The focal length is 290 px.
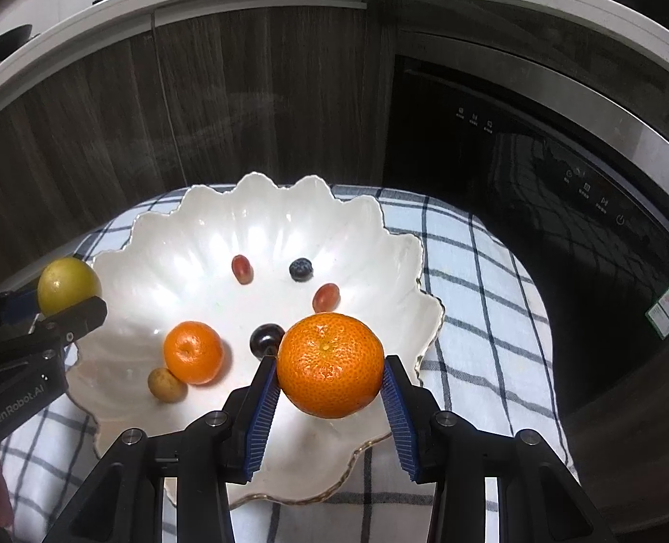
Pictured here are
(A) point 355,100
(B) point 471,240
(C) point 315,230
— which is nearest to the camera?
(C) point 315,230

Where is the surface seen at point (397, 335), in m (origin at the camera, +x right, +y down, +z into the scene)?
(0.044, 0.044, 0.196)

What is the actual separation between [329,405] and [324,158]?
0.554m

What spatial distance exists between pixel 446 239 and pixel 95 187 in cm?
55.2

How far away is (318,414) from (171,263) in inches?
9.03

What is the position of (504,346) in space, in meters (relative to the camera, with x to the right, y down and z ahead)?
(0.151, 0.065, 0.224)

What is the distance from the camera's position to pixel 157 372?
0.584ft

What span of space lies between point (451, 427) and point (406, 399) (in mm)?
19

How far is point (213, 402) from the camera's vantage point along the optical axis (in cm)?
18.8

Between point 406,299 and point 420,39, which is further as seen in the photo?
point 420,39

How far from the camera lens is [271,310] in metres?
0.249

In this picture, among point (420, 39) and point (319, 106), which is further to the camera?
point (319, 106)

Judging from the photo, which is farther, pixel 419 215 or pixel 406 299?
pixel 419 215

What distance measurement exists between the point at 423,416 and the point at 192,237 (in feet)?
0.879

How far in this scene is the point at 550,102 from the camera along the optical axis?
0.756 ft

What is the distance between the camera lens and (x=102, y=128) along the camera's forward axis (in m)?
0.315

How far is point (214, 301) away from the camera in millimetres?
253

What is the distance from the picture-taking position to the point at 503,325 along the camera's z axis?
23.8 cm

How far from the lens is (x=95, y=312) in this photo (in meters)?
0.128

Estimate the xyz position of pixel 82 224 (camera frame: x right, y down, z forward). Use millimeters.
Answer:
(-468, -94, 394)

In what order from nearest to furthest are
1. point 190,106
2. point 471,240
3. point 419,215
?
point 471,240 < point 419,215 < point 190,106

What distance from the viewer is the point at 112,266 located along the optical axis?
0.213 m

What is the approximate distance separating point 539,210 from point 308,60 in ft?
1.420
